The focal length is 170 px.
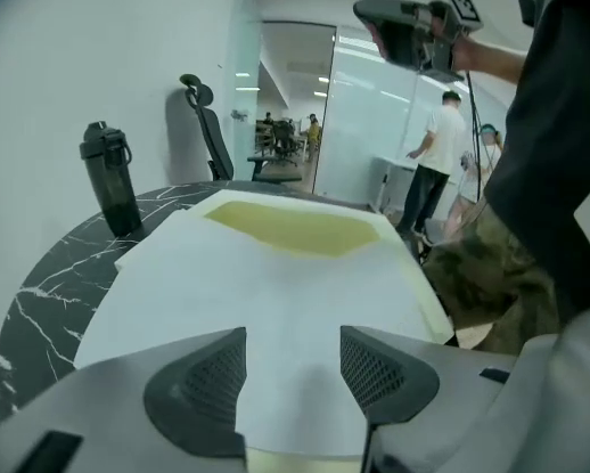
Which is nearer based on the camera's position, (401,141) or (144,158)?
(144,158)

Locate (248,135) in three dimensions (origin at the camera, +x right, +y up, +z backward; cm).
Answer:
(-54.5, 122.4, -187.0)

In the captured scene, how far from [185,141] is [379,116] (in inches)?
91.69

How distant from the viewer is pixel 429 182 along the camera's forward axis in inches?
55.30

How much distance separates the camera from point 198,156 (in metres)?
1.091

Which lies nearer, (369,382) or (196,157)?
(369,382)

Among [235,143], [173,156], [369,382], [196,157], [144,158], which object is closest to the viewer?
[369,382]

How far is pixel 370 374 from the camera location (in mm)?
61

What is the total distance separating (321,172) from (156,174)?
2.155m

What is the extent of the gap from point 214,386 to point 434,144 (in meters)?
2.003

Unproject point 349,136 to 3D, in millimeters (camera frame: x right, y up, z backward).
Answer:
(742, 1386, -2143)

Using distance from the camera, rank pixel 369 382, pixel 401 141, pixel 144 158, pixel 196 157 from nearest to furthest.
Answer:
pixel 369 382 → pixel 144 158 → pixel 196 157 → pixel 401 141

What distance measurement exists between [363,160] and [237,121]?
5.626ft

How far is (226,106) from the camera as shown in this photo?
1.291 meters

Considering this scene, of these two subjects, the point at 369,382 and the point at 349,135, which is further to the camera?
the point at 349,135

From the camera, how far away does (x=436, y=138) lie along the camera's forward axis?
1.204 meters

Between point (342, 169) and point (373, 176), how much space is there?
1.520 feet

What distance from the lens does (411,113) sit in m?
1.815

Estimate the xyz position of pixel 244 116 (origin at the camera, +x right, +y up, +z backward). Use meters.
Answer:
(-0.544, 1.317, -1.638)

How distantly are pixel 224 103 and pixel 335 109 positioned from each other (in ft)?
4.782

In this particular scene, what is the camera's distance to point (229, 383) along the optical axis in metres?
0.067

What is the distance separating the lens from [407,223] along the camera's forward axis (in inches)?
66.30

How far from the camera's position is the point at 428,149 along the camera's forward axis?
1.304m
